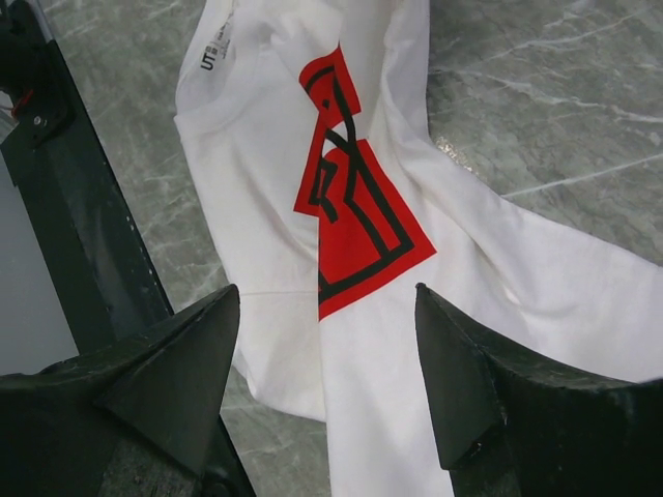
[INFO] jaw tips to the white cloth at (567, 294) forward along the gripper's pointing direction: 0.067m
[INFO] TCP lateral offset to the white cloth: right by 0.156m
